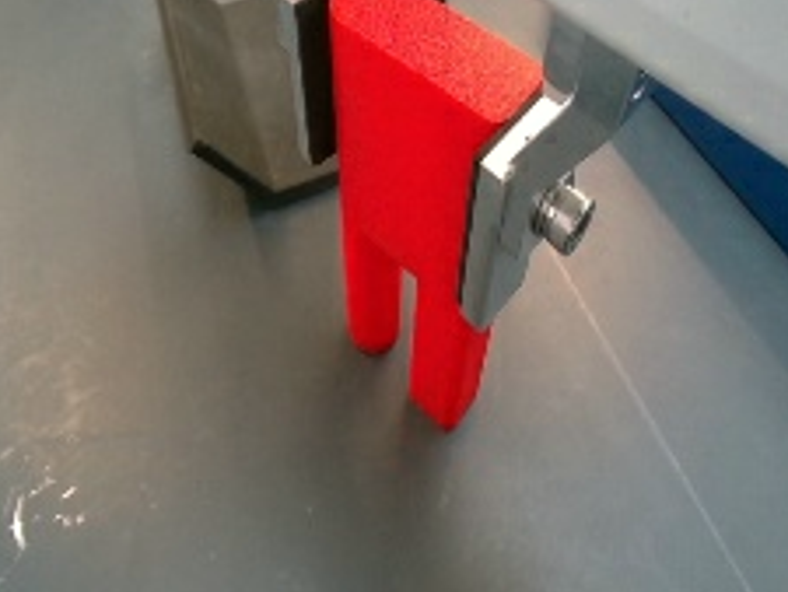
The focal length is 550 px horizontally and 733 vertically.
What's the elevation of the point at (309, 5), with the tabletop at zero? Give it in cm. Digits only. 9.9
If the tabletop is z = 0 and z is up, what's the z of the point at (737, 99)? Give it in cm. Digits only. 13.1
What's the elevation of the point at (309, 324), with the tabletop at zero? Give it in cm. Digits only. 0.0
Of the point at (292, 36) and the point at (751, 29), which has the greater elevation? point at (751, 29)
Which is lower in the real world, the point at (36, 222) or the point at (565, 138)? point at (36, 222)
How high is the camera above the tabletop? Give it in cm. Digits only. 17.2
